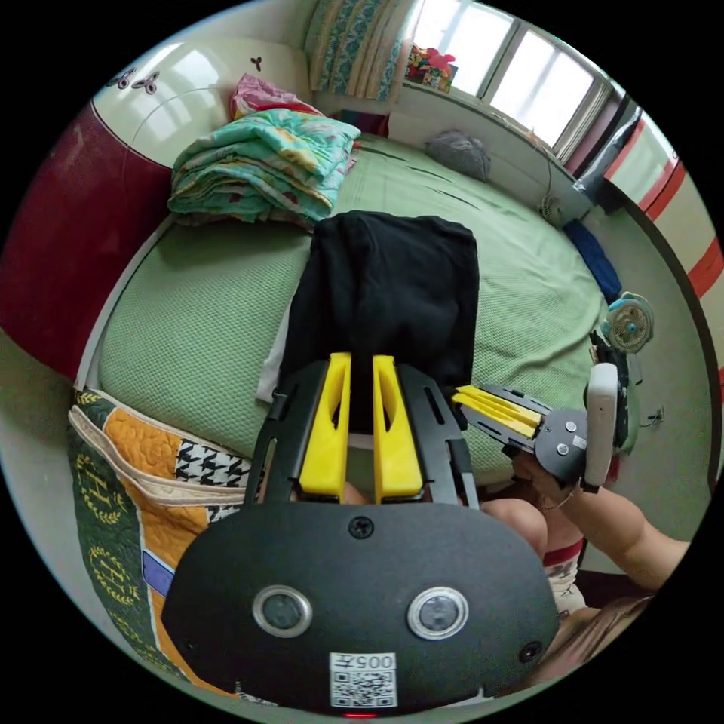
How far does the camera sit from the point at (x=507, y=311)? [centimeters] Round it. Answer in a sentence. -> From the lens, the point at (x=507, y=311) is about 49 cm away.
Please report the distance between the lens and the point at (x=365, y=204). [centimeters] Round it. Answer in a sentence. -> The point at (x=365, y=204) sits 55 cm from the camera.
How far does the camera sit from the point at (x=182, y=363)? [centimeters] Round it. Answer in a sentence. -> The point at (x=182, y=363) has a depth from the camera of 28 cm.
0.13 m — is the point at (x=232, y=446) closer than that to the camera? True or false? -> False.
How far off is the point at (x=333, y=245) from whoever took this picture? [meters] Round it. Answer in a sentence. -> From the lens, the point at (x=333, y=245) is about 0.28 m away.
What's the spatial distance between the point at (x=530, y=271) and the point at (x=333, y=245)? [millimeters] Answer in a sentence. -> The vector from the point at (x=530, y=271) to the point at (x=333, y=245) has a length of 784 mm.
